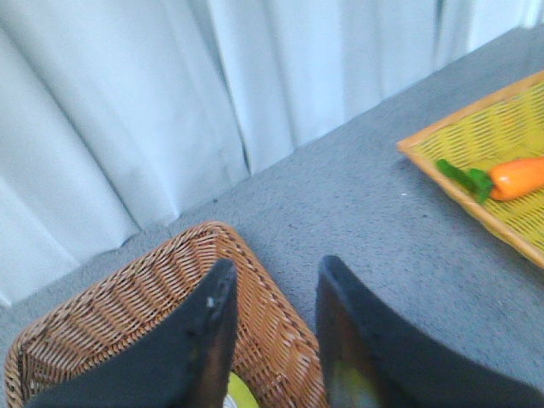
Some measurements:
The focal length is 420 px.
1. Next, the distance between the point at x=521, y=276 and the point at x=192, y=270. [meters]
0.328 metres
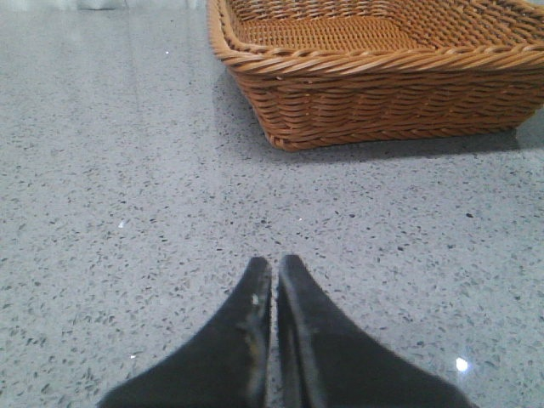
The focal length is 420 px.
2. Next, the distance between the point at x=514, y=267 and the point at x=147, y=270. [meters]
0.160 metres
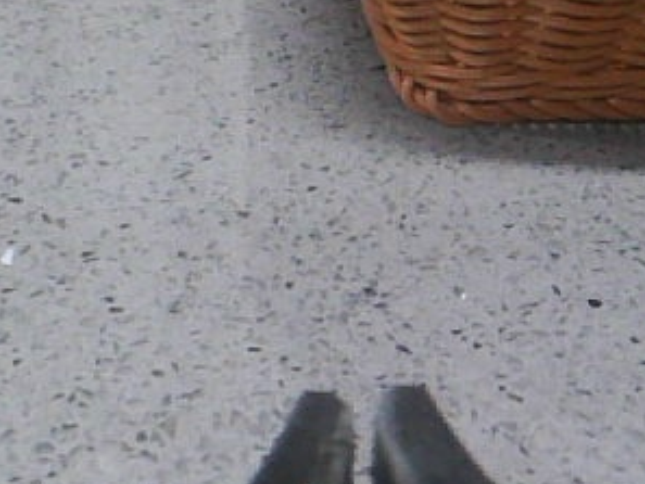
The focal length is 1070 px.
3. Next, the distance between the point at x=609, y=404 and the point at x=517, y=278. [meters]
0.036 metres
